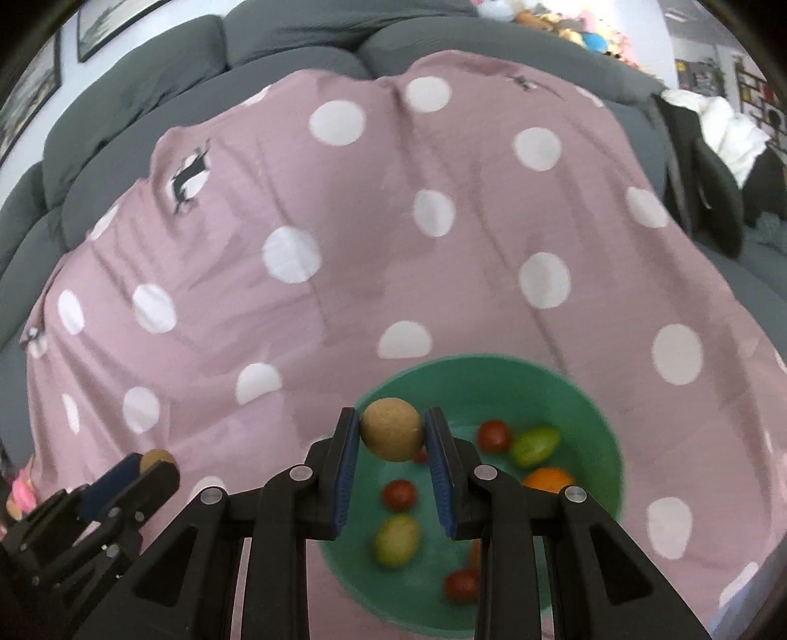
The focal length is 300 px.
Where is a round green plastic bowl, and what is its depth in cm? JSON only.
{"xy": [597, 423], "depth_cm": 16.5}
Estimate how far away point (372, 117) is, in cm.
30.0
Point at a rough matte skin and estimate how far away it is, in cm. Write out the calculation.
Location: (392, 430)
Edges: (392, 397), (392, 461)
Size in pixels = 461 - 397 = 64 px
True size ≈ 2.5 cm
Depth = focal length × true size / size in pixels = 300 × 2.5 / 64 = 11.7 cm
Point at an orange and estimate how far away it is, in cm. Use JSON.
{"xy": [549, 480], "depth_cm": 17.5}
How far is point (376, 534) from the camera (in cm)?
19.4
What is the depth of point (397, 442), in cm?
10.8
